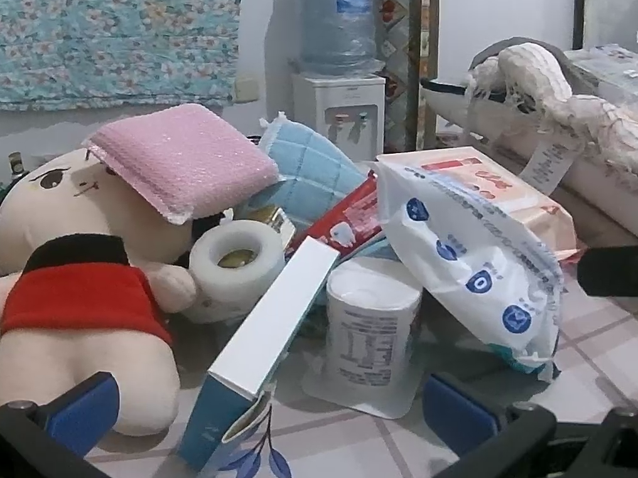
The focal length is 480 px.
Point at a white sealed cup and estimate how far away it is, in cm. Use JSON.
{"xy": [371, 335], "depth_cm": 20.8}
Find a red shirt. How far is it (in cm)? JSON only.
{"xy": [82, 298], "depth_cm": 21.6}
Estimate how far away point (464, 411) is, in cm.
10.7
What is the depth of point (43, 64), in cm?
140.9
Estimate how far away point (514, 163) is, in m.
0.425
